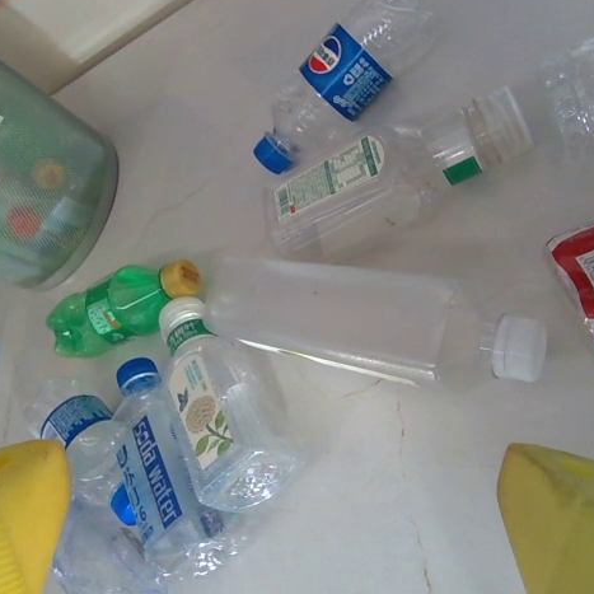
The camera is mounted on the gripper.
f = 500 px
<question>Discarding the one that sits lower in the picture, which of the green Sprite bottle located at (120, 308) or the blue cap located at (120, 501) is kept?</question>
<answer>the green Sprite bottle</answer>
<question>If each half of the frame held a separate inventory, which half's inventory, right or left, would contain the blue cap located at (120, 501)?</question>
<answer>left</answer>
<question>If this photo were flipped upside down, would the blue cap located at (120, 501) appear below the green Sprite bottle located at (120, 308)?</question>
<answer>no</answer>
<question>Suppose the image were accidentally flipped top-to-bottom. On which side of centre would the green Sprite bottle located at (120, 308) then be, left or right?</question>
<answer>left</answer>
